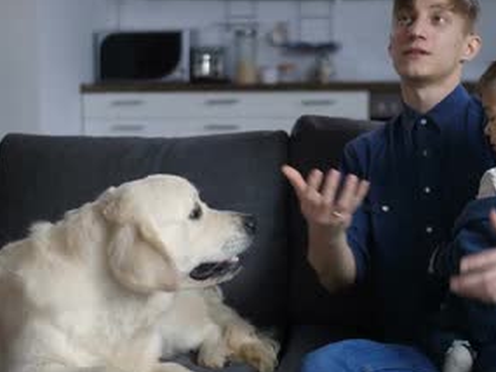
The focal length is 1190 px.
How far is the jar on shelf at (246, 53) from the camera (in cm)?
648.8
